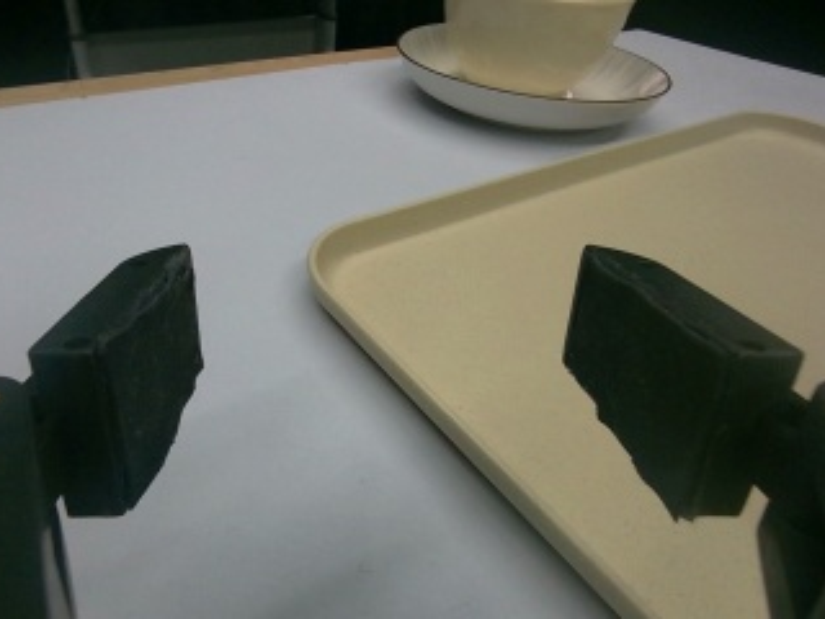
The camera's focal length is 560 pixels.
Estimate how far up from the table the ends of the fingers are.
6.3 cm
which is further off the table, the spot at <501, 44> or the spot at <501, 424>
the spot at <501, 44>
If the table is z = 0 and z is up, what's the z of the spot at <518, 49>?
4.5 cm
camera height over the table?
12.7 cm
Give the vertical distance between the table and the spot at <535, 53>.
4.4 cm
